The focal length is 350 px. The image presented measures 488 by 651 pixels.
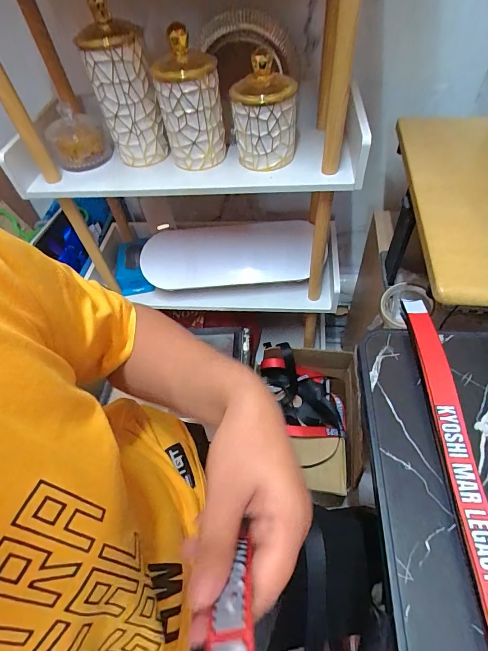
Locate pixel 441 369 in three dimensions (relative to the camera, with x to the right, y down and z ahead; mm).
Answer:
(208, 47, 371)

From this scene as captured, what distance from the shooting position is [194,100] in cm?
57.0

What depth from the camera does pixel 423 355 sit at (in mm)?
390

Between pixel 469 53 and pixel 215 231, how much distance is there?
2.064 ft

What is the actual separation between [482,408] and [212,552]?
311mm

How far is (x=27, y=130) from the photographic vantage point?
601 millimetres

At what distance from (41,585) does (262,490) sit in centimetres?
12.2

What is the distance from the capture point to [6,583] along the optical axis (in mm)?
168

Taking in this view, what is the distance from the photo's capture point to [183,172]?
2.143 feet

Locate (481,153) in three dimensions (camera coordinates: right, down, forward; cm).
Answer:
(39.0, -28.1, 57.6)

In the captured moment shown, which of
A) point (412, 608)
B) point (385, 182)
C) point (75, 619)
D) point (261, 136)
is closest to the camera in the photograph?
point (75, 619)

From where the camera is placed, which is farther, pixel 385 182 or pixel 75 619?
pixel 385 182

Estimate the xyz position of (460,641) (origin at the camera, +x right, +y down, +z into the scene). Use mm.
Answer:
(157, 229, 254)

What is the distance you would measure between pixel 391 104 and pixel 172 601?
948mm

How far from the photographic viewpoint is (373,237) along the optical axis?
0.909m

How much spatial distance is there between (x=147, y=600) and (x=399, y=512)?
0.709ft

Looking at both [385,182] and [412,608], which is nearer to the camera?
[412,608]

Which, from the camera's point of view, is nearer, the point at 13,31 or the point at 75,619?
the point at 75,619

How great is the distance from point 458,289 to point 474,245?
0.087 metres

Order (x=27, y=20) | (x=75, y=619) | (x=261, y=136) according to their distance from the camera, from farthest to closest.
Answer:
(x=27, y=20)
(x=261, y=136)
(x=75, y=619)

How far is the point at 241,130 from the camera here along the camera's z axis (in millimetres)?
593

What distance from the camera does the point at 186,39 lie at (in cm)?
56.0

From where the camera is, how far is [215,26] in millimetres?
755
